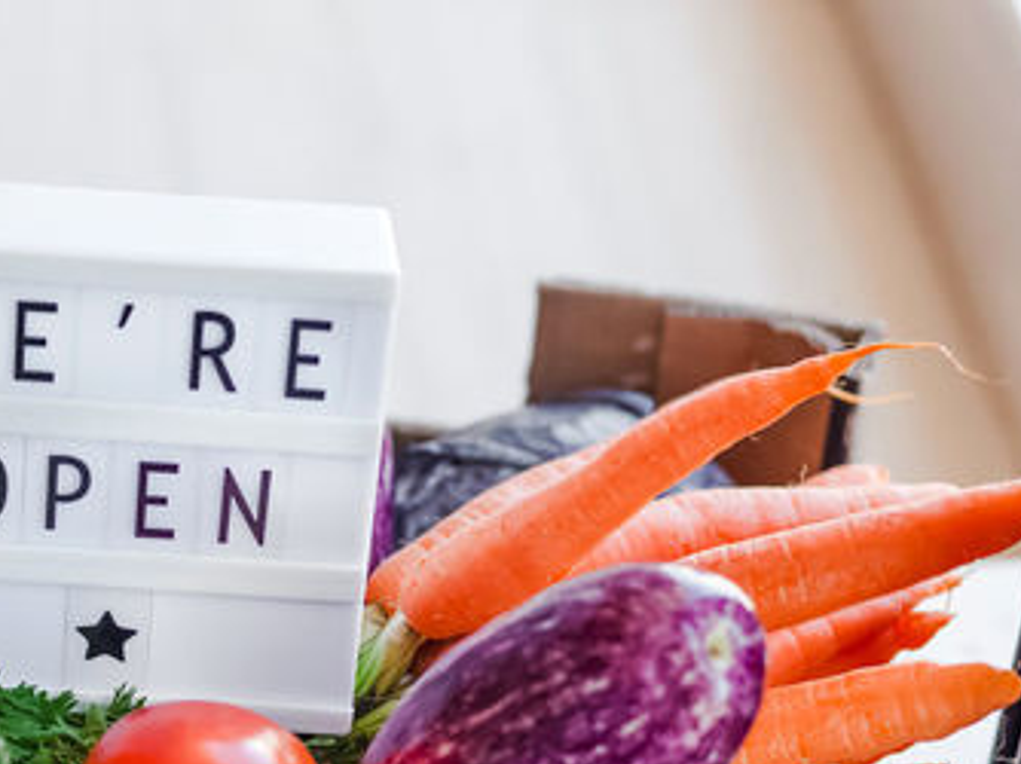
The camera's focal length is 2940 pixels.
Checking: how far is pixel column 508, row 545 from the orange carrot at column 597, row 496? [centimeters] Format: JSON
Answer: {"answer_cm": 3.1}
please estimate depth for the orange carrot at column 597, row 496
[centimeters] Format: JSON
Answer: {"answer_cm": 87.8}
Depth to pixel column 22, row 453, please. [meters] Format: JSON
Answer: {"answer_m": 0.821}
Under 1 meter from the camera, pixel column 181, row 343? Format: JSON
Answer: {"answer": true}
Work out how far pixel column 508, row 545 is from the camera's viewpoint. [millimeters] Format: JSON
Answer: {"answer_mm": 873}
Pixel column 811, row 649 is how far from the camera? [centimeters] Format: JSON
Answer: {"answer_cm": 89.1}
